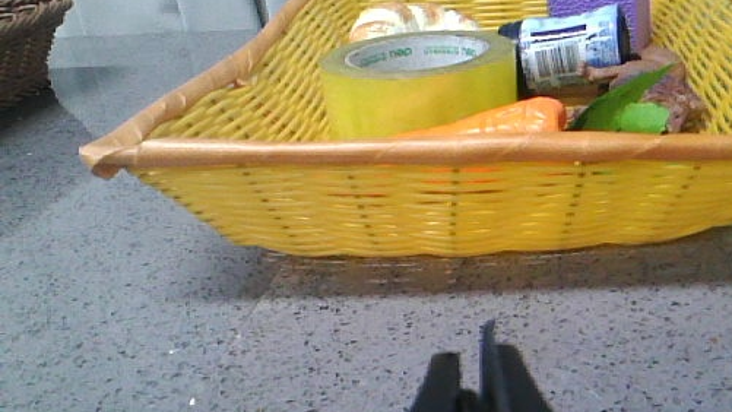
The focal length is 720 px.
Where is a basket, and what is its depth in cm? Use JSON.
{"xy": [482, 187], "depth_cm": 26.3}
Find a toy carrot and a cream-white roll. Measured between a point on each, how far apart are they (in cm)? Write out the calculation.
Toy carrot: pixel (488, 117), depth: about 33.0 cm
Cream-white roll: pixel (409, 19), depth: about 50.4 cm
Difference in the image plane: about 10.3 cm
Depth difference = 50.4 - 33.0 = 17.4 cm
Distance = sqrt(difference in the image plane^2 + depth difference^2) = sqrt(10.3^2 + 17.4^2) = 20.2 cm
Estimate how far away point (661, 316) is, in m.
0.266
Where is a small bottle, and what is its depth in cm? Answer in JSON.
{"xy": [563, 44], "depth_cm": 43.7}
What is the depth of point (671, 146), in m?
0.244
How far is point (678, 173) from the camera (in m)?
0.261
